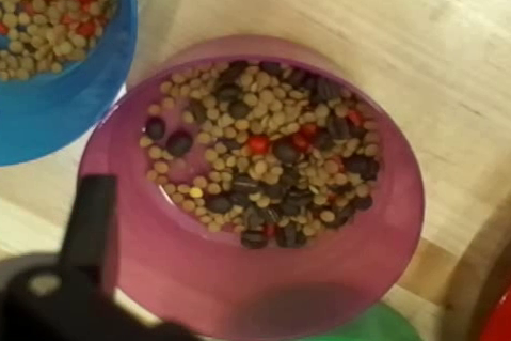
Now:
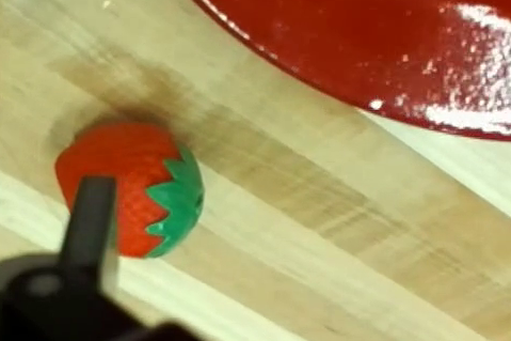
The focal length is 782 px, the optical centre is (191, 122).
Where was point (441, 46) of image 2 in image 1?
out of view
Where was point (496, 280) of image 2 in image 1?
out of view
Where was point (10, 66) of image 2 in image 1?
out of view
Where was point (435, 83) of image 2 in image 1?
out of view
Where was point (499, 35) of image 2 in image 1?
out of view
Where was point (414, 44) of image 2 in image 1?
out of view
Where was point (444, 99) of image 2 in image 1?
out of view
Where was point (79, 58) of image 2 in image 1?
out of view
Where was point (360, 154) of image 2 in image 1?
out of view
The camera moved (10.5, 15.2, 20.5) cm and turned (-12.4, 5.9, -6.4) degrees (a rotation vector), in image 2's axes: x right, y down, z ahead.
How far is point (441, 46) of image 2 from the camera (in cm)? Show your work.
Match in image 1: out of view, so can't triangulate
Estimated depth ≈ 21.4 cm
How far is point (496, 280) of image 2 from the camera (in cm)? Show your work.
Match in image 1: out of view, so can't triangulate
Estimated depth ≈ 29.7 cm
